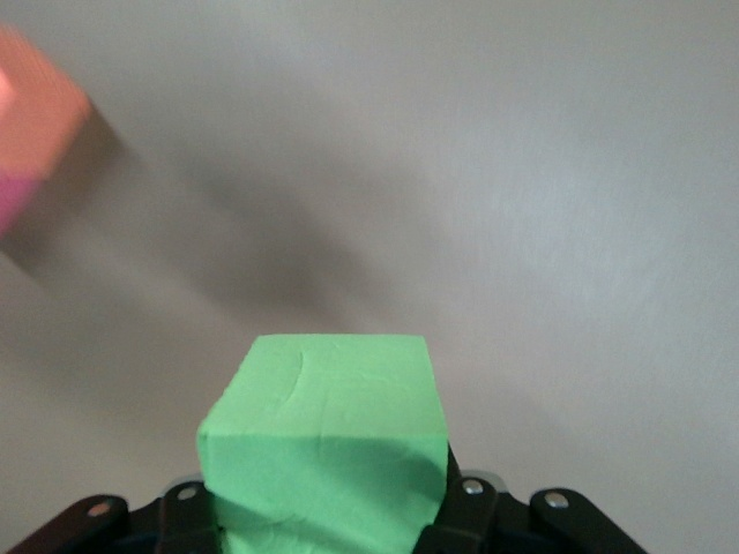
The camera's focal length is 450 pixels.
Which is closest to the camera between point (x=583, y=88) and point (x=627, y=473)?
Between point (x=583, y=88) and point (x=627, y=473), the lens is nearest to point (x=583, y=88).
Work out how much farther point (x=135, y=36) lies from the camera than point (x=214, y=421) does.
Point (x=135, y=36) is more remote from the camera than point (x=214, y=421) by 0.164 meters.
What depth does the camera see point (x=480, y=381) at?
From the viewpoint of this photo, point (x=480, y=381) is 0.301 meters away.
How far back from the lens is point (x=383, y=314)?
The range from the camera to point (x=383, y=314) is 0.297 meters.
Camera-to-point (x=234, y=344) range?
The estimated depth of point (x=234, y=344) from the camera is 0.312 meters.
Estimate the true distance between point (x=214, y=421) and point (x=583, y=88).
The segment joining point (x=214, y=421) and point (x=583, y=88) has a length of 0.261 meters.
